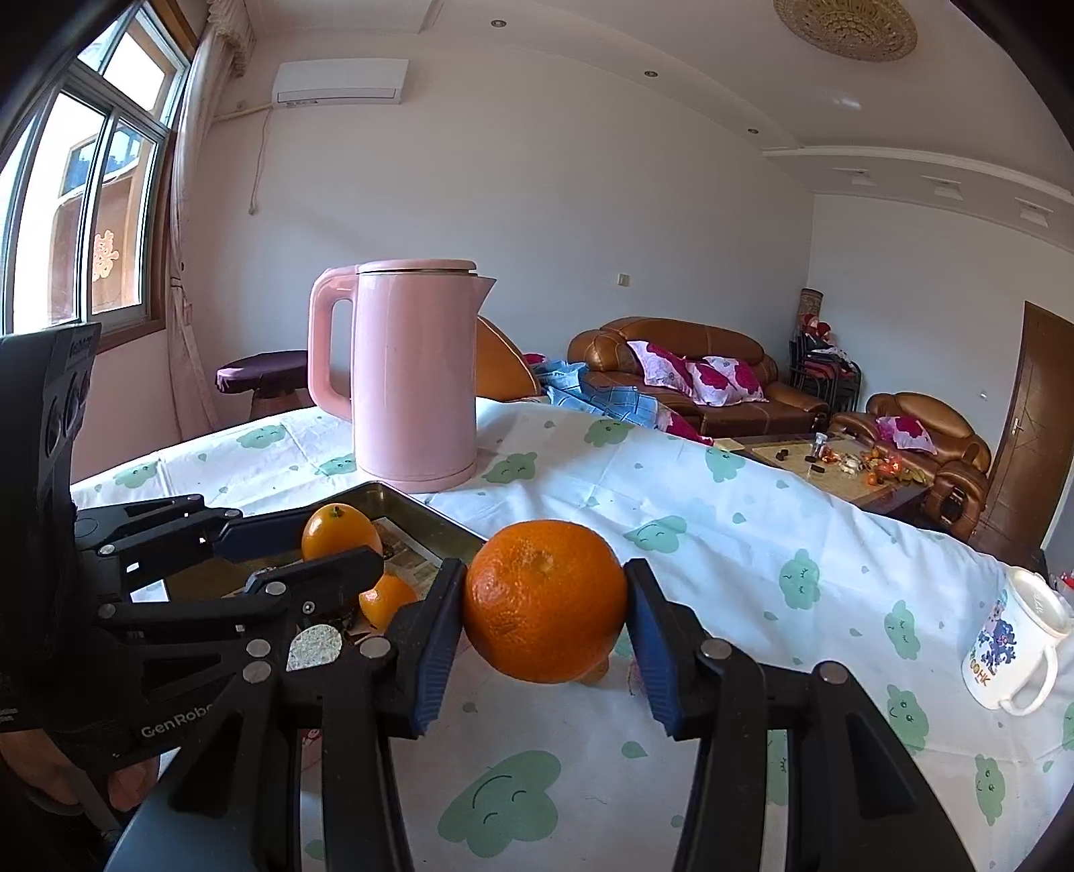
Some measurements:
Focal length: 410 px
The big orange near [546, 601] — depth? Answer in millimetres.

Roughly 95 mm.

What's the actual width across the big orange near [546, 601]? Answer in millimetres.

Roughly 43 mm.

